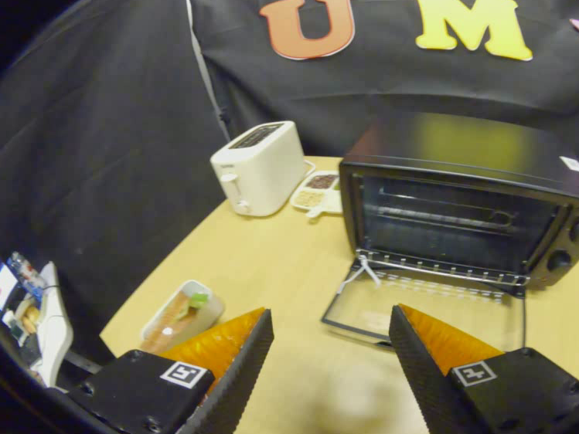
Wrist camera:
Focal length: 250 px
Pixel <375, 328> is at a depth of 283 mm.
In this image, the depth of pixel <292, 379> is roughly 250 mm.
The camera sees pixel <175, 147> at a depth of 787 mm.
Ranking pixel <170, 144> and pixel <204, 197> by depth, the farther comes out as pixel <204, 197>.
